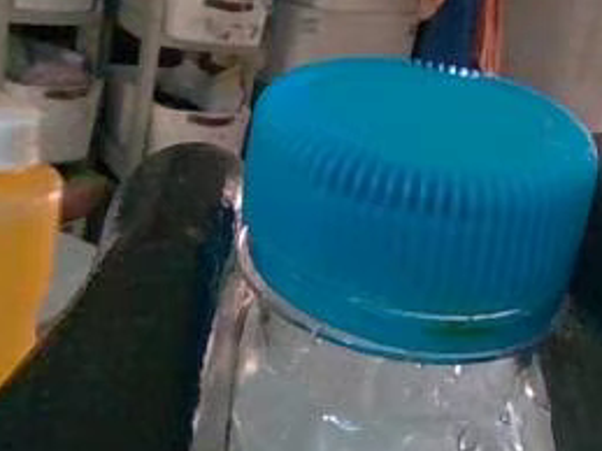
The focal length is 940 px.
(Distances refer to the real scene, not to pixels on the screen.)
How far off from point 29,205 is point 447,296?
0.590 ft

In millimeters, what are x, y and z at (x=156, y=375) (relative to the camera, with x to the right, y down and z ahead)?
(-9, 10, 63)

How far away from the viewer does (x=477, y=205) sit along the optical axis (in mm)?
69

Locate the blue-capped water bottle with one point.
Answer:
[412, 373]

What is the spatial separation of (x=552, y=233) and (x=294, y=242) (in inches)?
0.79

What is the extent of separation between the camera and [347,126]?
7.4 cm

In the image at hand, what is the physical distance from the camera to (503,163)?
0.234 ft

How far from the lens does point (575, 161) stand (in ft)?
0.25

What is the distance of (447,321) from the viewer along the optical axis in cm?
7.3

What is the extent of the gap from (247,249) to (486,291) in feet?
0.07

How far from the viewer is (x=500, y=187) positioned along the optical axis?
6.9 cm

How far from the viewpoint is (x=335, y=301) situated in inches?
2.95

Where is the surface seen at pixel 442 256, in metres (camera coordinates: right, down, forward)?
(0.010, 0.002, 0.070)

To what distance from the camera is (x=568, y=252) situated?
7.6 centimetres
